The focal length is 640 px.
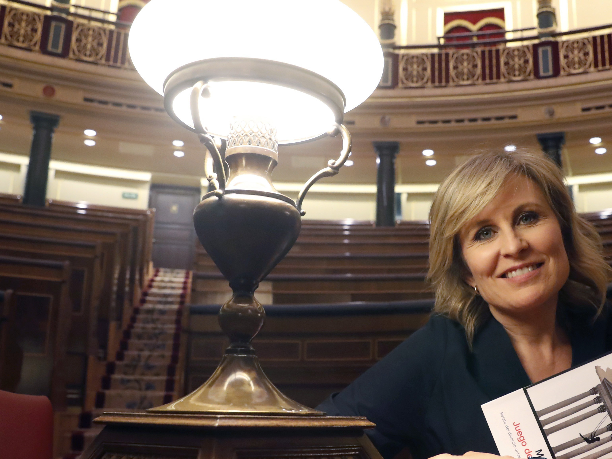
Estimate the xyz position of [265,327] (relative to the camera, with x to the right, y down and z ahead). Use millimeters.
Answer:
(-157, 395, 2619)

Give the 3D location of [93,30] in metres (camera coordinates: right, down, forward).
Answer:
(-2.69, -2.55, 8.81)

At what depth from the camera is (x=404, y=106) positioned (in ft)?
28.3

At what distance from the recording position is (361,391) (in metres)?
1.07

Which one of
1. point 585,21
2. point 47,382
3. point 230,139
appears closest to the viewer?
point 230,139

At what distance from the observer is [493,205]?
1.04 m

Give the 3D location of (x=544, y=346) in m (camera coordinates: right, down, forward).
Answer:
(0.42, 0.21, 1.07)

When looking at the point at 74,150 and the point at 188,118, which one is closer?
the point at 188,118

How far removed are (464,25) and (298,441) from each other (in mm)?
10798

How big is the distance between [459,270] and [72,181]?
1066 cm

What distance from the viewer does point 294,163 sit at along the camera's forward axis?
34.9 ft

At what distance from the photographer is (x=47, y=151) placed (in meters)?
8.51

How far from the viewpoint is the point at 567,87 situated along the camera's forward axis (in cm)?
792

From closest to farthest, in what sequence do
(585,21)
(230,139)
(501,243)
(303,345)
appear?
(230,139), (501,243), (303,345), (585,21)

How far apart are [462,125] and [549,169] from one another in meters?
7.58

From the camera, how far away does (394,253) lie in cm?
564

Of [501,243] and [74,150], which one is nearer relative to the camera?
[501,243]

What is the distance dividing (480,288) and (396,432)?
0.28 meters

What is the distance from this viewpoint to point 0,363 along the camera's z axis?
2.84 m

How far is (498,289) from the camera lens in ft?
3.39

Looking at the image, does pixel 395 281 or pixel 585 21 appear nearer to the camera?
pixel 395 281

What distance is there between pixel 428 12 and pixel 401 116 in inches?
115

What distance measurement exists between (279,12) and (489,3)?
10.8 m
